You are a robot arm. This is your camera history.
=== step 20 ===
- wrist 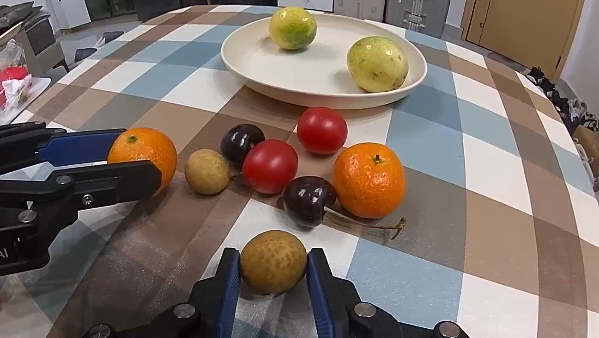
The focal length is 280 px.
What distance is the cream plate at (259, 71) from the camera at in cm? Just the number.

25.4

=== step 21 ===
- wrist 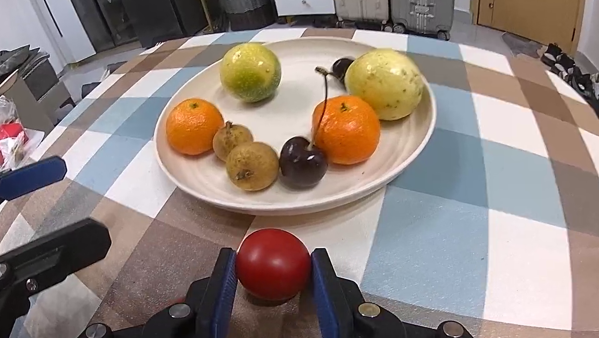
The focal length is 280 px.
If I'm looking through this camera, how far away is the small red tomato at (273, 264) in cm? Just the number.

10.9

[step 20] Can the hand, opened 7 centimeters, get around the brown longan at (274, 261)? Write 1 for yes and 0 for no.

1

